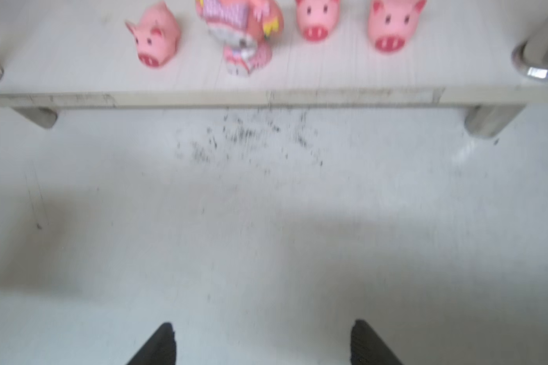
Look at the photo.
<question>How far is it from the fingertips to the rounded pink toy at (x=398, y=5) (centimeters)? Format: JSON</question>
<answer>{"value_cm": 20.8}</answer>
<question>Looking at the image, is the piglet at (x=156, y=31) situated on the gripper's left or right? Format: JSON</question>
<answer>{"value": "left"}</answer>
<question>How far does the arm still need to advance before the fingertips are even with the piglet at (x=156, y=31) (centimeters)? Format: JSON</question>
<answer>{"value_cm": 18.4}</answer>
